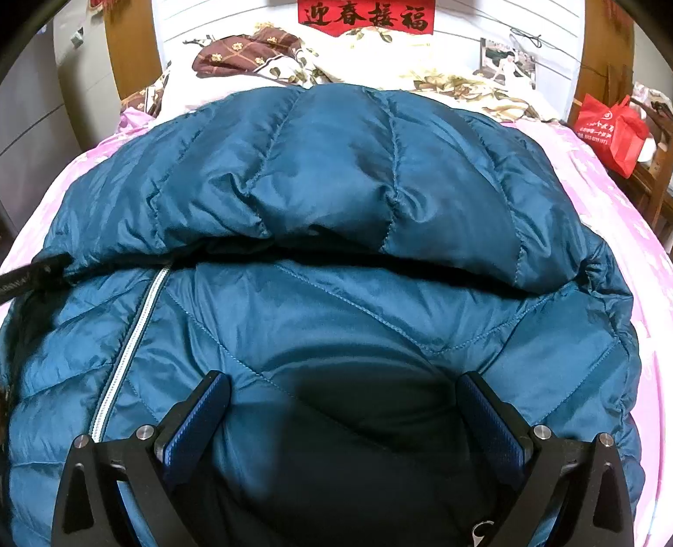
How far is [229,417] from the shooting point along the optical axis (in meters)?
0.085

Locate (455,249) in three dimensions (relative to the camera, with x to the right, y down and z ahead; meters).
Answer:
(0.050, -0.011, 0.105)

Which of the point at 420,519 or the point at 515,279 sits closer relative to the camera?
the point at 420,519

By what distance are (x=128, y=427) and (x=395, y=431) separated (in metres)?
0.111

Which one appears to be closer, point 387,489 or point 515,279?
point 387,489

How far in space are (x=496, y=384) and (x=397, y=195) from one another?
86 mm

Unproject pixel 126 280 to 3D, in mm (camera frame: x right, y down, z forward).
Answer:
(-137, 1, 136)

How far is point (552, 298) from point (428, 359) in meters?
0.090

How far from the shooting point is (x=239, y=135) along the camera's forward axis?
0.123m

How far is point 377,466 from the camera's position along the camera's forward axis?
0.238 ft

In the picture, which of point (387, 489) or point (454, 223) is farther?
point (454, 223)

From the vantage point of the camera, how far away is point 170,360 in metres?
0.097

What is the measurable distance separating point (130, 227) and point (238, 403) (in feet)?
0.366

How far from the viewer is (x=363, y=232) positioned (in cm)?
10.7

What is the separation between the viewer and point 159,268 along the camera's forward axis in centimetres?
14.0

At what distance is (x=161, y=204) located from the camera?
0.367ft

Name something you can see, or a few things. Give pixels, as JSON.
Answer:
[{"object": "red banner", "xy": [366, 14]}, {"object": "black strap", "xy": [19, 282]}, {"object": "red bag", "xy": [609, 131]}]

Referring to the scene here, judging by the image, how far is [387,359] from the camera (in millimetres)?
96
